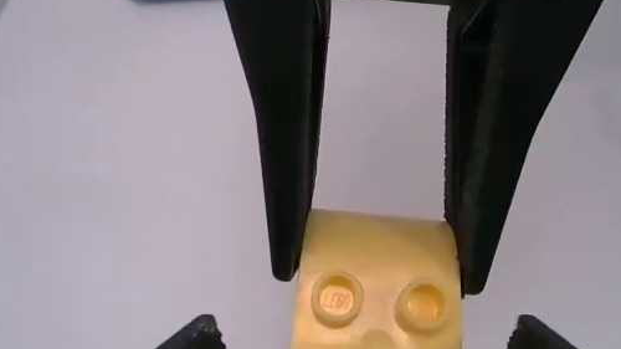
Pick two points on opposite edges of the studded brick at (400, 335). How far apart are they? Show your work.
True span ≈ 3.0 cm
Opposite edges: (293, 325), (461, 341)
Span in the image = √((461 - 293)² + (341 - 325)²) = 169 px
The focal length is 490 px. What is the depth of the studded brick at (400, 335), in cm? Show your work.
Depth = focal length · true span / span in the image = 490 · 3.0 / 169 = 8.7 cm
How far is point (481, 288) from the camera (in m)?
0.094
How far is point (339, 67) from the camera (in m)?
0.446
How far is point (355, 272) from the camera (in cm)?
9.2
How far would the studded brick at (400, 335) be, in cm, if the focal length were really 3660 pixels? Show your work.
Depth = focal length · true span / span in the image = 3660 · 3.0 / 169 = 65.0 cm
